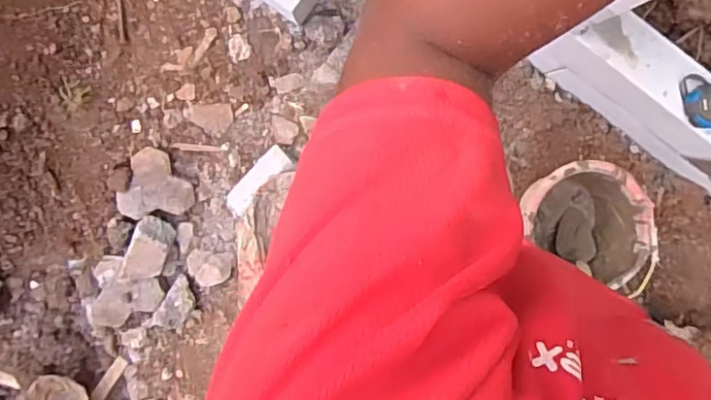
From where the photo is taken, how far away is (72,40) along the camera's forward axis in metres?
1.44

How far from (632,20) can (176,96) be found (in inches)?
42.78

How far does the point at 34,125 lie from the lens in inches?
55.61

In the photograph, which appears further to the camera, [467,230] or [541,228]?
[541,228]

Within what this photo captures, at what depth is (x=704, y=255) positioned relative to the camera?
1.36 meters

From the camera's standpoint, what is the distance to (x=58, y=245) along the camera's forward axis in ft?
4.98

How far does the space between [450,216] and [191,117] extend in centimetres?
141.7

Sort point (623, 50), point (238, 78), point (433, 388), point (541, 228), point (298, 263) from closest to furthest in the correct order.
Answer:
1. point (433, 388)
2. point (298, 263)
3. point (623, 50)
4. point (541, 228)
5. point (238, 78)

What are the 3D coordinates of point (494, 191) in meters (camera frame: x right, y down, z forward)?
(0.058, -0.004, 0.241)

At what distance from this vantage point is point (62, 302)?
1543 millimetres

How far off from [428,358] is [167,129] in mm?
1462

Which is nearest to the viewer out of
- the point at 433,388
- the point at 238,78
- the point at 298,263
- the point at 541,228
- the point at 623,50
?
the point at 433,388

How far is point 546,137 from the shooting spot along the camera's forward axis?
4.583 ft

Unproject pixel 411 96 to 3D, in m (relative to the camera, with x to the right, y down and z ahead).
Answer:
(0.024, -0.044, 0.245)

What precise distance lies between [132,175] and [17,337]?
53.2cm

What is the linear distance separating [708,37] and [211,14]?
1.21 m

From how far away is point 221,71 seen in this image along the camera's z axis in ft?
5.02

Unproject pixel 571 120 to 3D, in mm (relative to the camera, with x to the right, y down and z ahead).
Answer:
(519, -191, 1380)

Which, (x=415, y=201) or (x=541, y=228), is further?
(x=541, y=228)

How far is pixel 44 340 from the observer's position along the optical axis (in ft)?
4.99

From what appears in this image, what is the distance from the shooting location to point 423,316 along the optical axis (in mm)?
187

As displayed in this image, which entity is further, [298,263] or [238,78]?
[238,78]

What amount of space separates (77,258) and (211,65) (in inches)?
24.21
